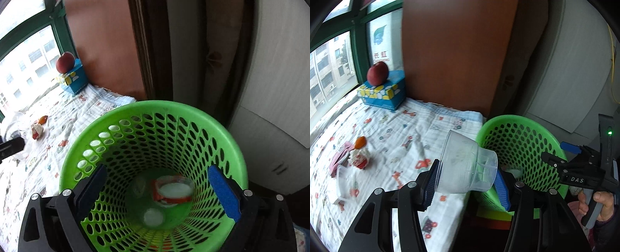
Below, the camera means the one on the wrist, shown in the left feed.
[INFO] closer: the basket at pixel (230, 144) or the spot at pixel (118, 55): the basket at pixel (230, 144)
[INFO] closer: the spot at pixel (165, 29) or the spot at pixel (143, 145): the spot at pixel (165, 29)
[INFO] closer: the spot at pixel (181, 92) or the spot at pixel (262, 72): the spot at pixel (262, 72)
[INFO] camera-to-spot at pixel (99, 68) distance: 33 cm
[INFO] the spot at pixel (50, 115) depth: 38 cm
[INFO] 3D distance between the basket at pixel (230, 144) and the spot at pixel (262, 72): 27 cm
[INFO] est. distance the spot at pixel (165, 29) to the spot at pixel (99, 68): 22 cm
